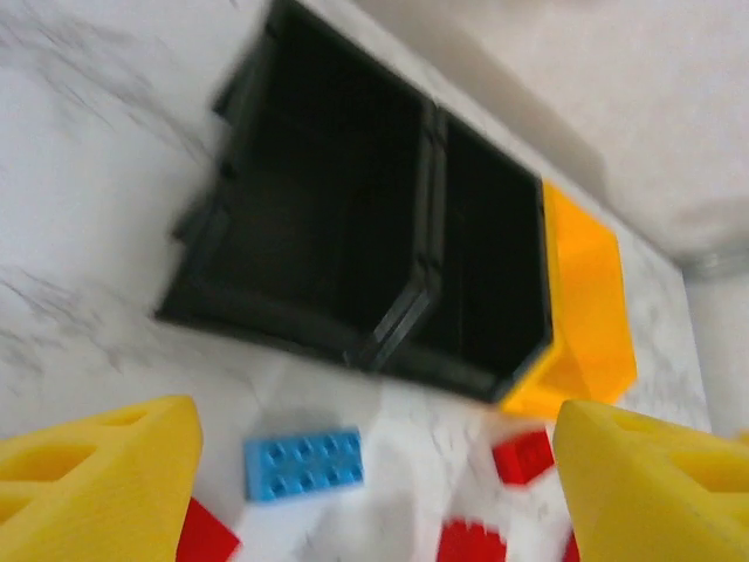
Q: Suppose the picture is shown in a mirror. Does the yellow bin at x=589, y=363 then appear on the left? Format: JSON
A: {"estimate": "yes"}
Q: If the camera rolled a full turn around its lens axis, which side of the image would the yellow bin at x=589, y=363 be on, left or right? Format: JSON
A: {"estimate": "right"}
